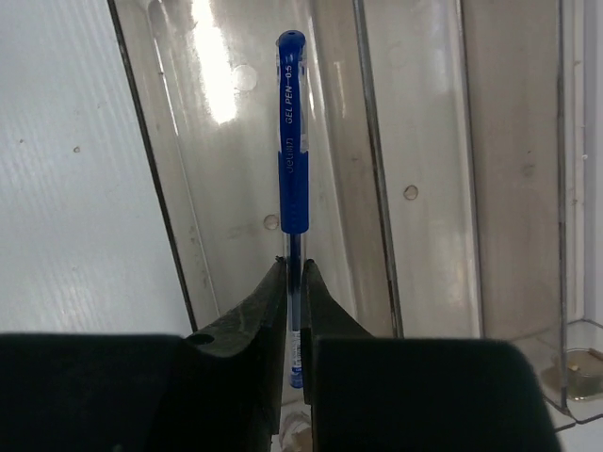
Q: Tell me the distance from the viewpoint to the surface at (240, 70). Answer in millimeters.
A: Maybe 175 millimeters.
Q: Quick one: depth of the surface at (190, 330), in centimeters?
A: That's 19.6 centimeters.
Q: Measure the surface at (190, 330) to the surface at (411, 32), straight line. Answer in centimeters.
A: It's about 19.2 centimeters.
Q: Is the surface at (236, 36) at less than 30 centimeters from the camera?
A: Yes.
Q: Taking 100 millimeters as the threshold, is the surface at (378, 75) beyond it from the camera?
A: Yes.
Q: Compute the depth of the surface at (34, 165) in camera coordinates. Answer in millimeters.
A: Estimated at 166 millimeters.
